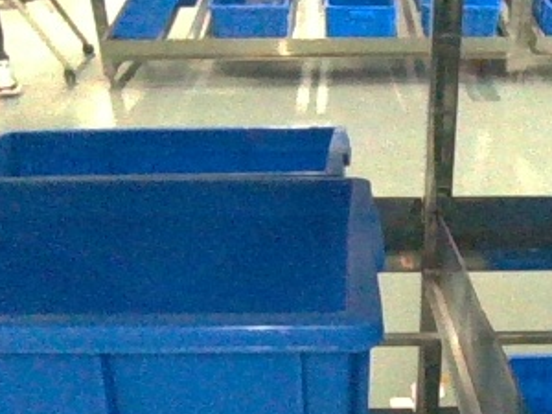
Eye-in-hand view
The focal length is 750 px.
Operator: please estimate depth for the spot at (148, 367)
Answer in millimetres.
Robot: Roughly 385 millimetres.
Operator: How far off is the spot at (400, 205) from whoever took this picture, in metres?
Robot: That's 1.063 metres.
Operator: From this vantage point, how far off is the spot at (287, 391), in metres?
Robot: About 0.380 metres from the camera.
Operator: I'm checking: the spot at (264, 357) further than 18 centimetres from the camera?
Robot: yep
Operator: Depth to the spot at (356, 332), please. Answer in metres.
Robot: The camera is 0.359 metres from the spot at (356, 332).
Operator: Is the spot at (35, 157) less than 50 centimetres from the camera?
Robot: nope
